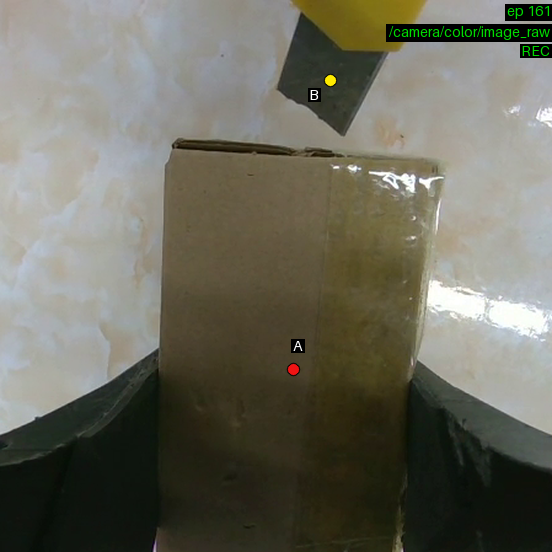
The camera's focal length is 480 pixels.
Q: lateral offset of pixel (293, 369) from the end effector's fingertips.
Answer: right: 0.4 cm
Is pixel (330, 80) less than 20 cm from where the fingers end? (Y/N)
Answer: Y
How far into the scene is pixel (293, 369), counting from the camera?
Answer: roughly 11.1 cm
